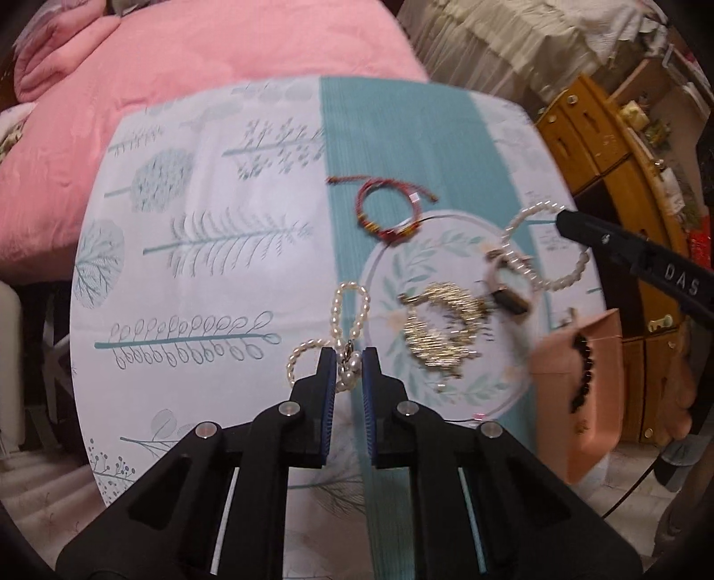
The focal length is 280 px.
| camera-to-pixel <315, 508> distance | 6.6 inches |
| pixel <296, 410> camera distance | 3.1 inches |
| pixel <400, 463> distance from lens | 2.8 inches |
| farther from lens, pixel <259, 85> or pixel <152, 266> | pixel <259, 85> |
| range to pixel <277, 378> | 7.7 inches |
